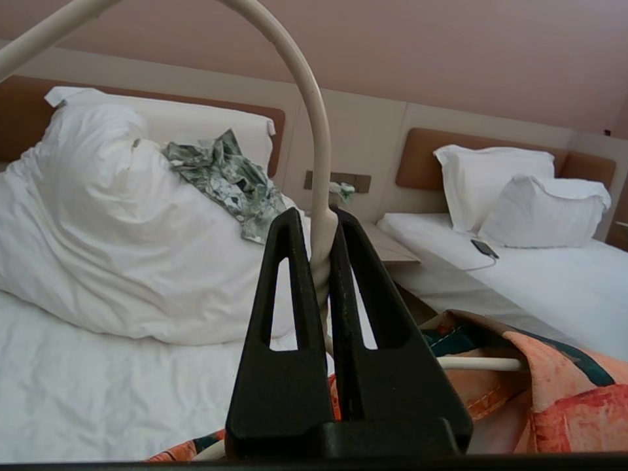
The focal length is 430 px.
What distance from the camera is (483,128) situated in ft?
7.445

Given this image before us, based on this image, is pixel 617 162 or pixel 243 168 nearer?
pixel 243 168

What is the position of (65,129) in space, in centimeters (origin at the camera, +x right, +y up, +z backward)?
(-60.0, 25.6, -97.6)

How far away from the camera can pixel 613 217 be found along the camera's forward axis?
2.572 m

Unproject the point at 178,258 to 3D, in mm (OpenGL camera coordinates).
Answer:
(-291, -49, -888)

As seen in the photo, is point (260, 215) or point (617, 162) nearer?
point (260, 215)

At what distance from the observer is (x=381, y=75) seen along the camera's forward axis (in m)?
1.946

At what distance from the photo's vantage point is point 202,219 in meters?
0.911

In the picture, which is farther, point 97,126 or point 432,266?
point 432,266

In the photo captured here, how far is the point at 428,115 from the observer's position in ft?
6.910

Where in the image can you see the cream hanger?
[315, 131]

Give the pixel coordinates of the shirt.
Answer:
(577, 392)

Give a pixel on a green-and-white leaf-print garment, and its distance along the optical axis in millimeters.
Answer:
(226, 176), 1000 millimeters

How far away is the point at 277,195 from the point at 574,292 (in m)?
1.225

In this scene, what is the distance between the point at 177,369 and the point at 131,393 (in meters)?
0.104

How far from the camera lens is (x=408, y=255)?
6.150 feet

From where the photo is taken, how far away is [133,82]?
151.3 centimetres

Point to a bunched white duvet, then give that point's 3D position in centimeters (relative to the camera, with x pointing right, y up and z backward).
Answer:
(99, 229), at (-46.0, 1.3, -87.1)

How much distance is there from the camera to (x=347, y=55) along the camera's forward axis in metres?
1.847

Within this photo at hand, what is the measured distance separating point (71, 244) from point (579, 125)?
2.688m

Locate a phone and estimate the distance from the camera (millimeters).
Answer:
(485,248), 1874 millimeters

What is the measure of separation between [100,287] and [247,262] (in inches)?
12.54
